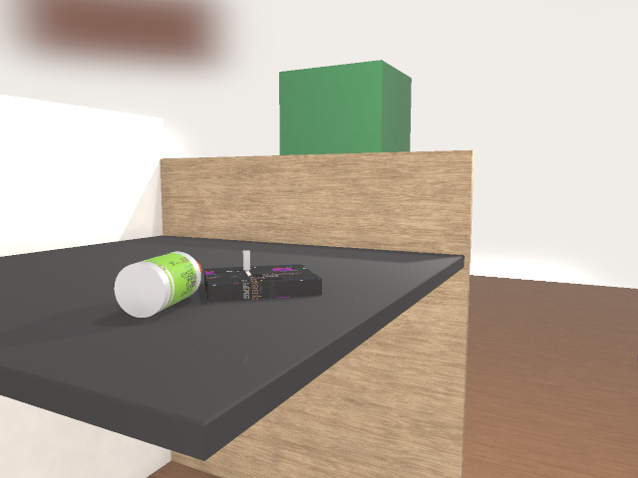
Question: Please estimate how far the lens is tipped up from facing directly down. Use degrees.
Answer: approx. 83 degrees

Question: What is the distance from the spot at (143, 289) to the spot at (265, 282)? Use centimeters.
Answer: approx. 17.6 cm

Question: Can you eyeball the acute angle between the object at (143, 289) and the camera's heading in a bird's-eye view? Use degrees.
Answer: approx. 11 degrees

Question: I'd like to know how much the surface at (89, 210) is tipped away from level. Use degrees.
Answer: approx. 90 degrees

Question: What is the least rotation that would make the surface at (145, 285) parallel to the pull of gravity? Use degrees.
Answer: approx. 0 degrees

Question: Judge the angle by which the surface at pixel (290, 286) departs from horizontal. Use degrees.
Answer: approx. 89 degrees

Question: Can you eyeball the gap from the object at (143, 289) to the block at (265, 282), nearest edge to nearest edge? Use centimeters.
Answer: approx. 0.8 cm

